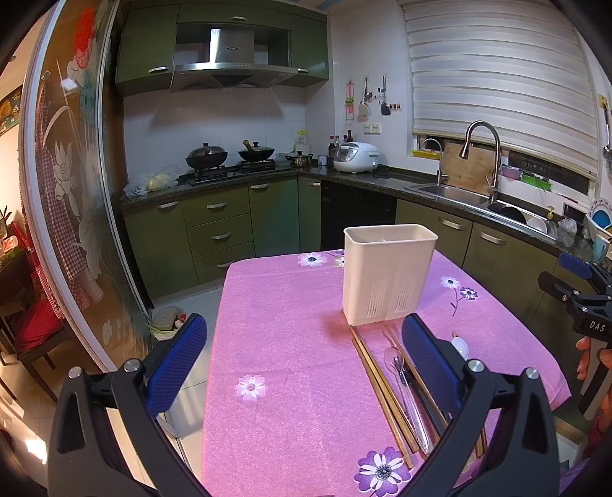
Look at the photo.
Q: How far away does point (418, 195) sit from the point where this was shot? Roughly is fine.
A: 95 cm from the camera.
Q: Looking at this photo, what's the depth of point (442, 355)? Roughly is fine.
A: That's 7 cm.
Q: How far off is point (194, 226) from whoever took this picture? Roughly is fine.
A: Close to 143 cm.
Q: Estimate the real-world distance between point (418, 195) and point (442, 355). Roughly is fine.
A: Estimated: 104 cm.
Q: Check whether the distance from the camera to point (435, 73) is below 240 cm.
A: yep
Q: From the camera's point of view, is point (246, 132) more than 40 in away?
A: yep
